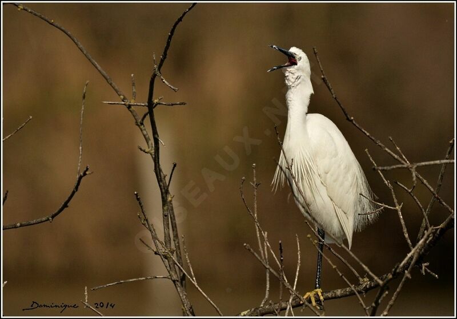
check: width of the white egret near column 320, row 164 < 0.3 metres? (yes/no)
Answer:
Yes
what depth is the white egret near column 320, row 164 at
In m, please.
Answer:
1.68 metres
